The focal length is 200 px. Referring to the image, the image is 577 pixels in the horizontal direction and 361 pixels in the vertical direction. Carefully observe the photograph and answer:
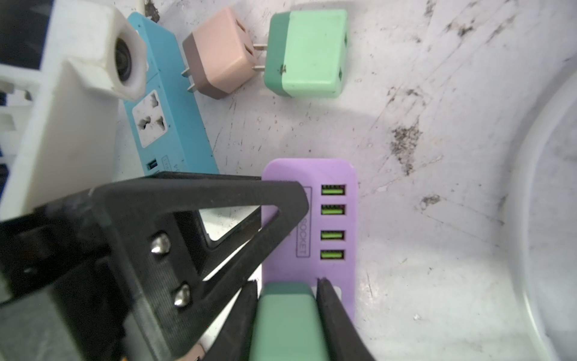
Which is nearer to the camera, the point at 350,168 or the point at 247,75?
the point at 350,168

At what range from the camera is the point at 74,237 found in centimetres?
6.7

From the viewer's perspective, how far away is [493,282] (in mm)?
110

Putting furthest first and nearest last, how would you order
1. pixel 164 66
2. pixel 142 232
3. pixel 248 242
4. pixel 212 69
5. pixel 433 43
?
pixel 164 66, pixel 212 69, pixel 433 43, pixel 248 242, pixel 142 232

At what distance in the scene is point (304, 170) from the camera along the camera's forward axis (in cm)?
10.4

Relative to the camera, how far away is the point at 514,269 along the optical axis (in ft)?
0.35

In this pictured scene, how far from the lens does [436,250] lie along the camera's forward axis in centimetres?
11.9

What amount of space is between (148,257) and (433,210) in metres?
0.14

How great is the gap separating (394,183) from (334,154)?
1.61 inches

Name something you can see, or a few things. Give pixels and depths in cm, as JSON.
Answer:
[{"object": "green plug", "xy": [284, 322], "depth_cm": 6.9}, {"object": "purple strip", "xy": [331, 174], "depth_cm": 10.5}]

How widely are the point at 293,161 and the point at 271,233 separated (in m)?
0.04

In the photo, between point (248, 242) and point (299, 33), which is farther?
point (299, 33)

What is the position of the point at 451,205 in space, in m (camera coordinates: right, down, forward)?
(0.095, 0.016, 0.115)

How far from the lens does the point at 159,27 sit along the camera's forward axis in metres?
0.17

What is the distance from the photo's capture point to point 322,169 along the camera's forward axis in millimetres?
104

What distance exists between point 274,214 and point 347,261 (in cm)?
4.5

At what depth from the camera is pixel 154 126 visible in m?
0.16

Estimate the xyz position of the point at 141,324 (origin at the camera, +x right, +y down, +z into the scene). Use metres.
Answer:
(-0.049, 0.048, 0.070)
